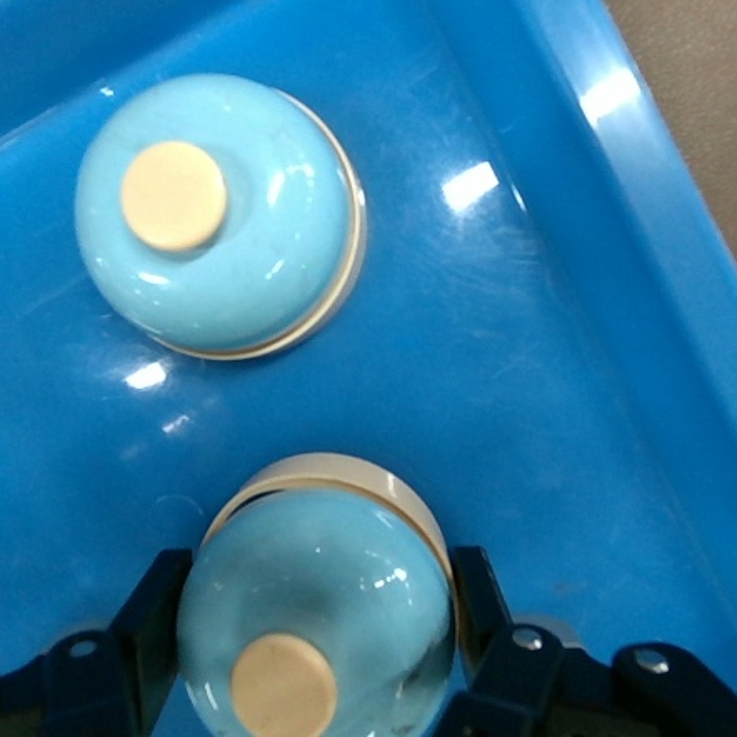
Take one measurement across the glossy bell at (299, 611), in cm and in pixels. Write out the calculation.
Actual span ≈ 5.5 cm
Opposite edges: (179, 611), (451, 611)
Span in pixels = 451 - 179 = 272 px
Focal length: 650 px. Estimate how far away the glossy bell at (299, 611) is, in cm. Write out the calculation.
Depth = focal length × actual span / span in pixels = 650 × 5.5 / 272 = 13.1 cm
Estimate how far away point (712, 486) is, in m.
0.135
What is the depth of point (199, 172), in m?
0.115
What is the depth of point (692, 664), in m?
0.103
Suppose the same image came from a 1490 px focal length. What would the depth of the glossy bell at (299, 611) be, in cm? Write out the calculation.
Depth = focal length × actual span / span in pixels = 1490 × 5.5 / 272 = 30.1 cm
